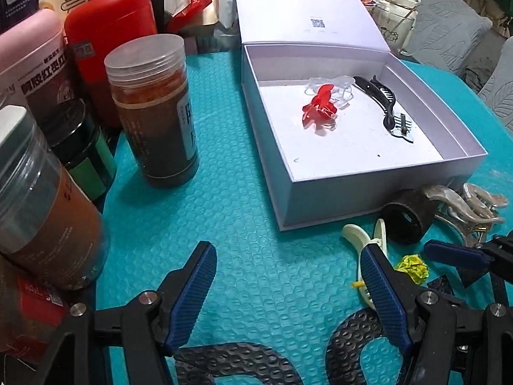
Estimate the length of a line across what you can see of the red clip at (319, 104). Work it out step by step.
Real size ≈ 3.3 cm
Edges: (303, 107), (332, 103)
Size in pixels = √((332 - 303)² + (107 - 103)²) = 29 px
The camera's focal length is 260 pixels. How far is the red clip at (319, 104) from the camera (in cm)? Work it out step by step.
Depth = focal length · real size / size in pixels = 260 · 3.3 / 29 = 29.6 cm
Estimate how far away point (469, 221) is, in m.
0.184
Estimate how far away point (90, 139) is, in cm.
16.7
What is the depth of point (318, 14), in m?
0.328
